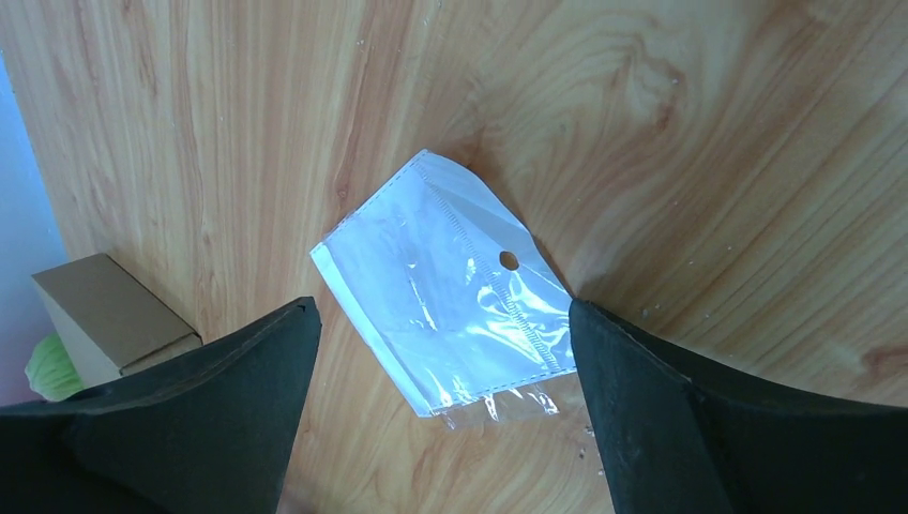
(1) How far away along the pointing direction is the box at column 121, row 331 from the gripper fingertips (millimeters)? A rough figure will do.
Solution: 114 mm.
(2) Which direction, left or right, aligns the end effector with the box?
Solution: Left.
